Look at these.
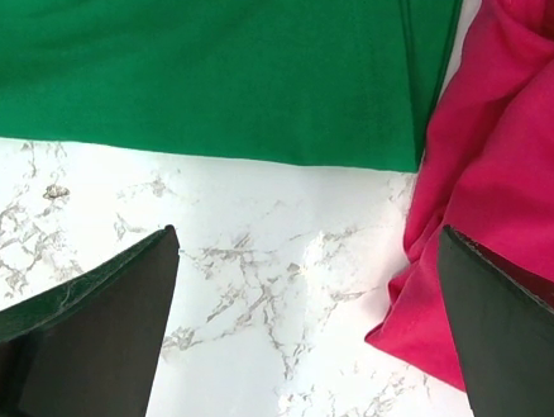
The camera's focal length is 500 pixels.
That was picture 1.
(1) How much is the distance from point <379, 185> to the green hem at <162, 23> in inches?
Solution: 4.8 inches
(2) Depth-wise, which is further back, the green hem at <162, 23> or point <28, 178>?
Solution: point <28, 178>
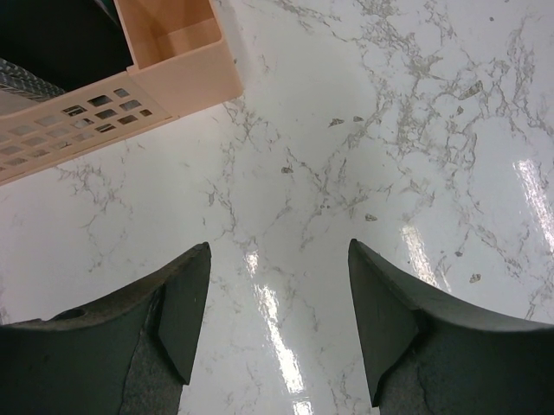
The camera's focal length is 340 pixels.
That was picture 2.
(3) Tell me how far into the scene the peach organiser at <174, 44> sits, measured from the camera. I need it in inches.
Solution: 12.5 inches
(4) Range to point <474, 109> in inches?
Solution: 12.0 inches
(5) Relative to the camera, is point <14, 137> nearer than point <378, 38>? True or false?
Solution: true
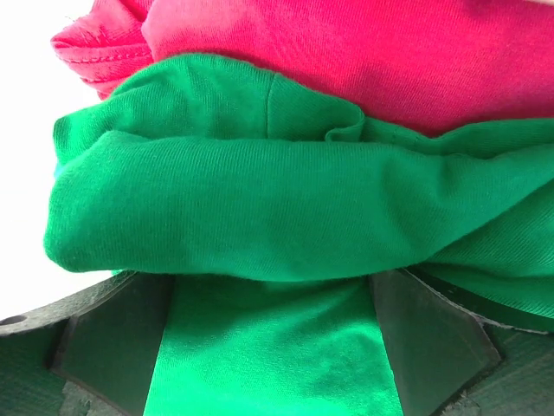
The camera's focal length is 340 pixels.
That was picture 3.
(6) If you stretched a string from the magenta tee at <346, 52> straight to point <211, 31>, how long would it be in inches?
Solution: 1.7 inches
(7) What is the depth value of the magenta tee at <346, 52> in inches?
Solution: 4.0 inches
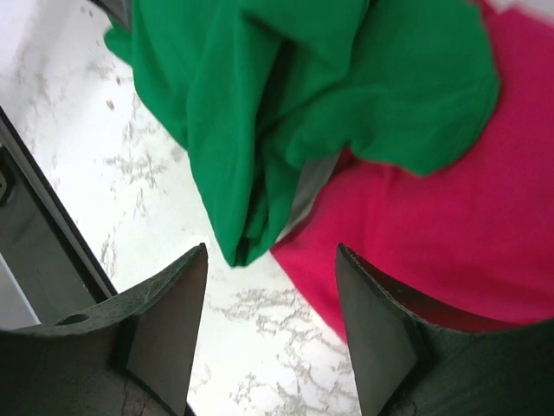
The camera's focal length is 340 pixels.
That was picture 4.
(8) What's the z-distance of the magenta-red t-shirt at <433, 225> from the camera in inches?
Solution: 7.0 inches
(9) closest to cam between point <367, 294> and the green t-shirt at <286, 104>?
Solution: point <367, 294>
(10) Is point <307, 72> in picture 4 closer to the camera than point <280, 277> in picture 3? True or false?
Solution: false
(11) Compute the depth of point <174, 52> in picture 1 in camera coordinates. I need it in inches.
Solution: 8.3 inches
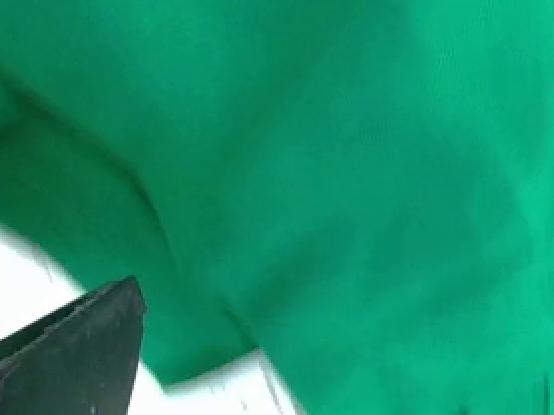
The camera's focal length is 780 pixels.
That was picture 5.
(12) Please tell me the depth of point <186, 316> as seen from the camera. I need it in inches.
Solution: 6.8 inches
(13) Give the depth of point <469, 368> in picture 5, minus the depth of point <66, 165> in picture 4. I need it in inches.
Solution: -7.5 inches
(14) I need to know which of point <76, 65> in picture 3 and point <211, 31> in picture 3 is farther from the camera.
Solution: point <76, 65> in picture 3
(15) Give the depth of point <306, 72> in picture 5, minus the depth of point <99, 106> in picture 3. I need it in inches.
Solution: 1.8 inches
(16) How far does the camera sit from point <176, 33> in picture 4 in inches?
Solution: 9.0 inches
